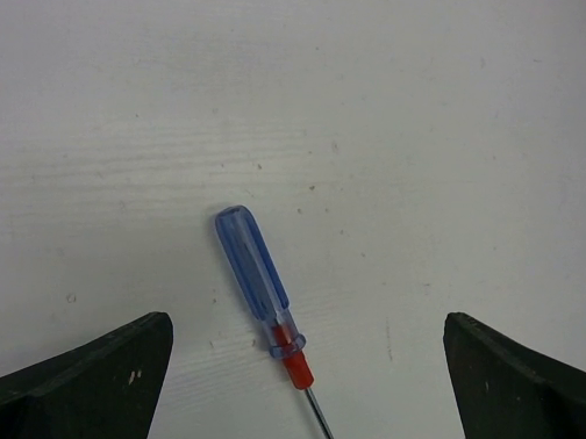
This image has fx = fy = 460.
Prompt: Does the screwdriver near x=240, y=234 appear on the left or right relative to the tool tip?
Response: Left.

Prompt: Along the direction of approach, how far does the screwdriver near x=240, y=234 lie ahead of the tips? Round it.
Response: About 7 centimetres.

